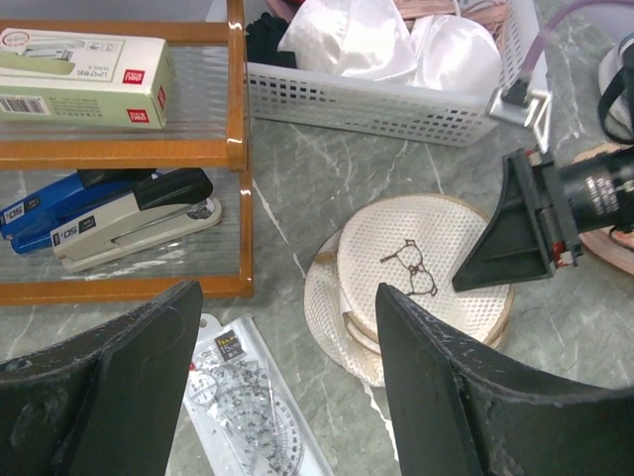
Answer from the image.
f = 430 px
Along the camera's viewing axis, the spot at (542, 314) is 422 mm out.
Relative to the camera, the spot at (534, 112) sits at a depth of 346 mm.
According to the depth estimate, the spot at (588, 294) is 438 mm from the camera.
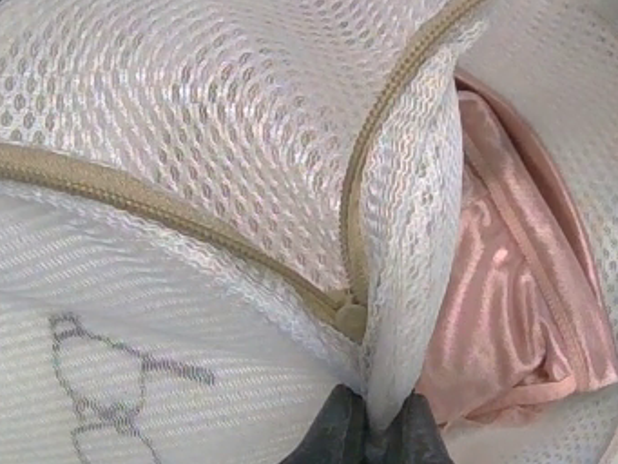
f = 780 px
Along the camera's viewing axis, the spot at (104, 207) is 143 mm out.
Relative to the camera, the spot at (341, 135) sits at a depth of 146 mm.
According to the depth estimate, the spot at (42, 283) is 159 mm from the camera.
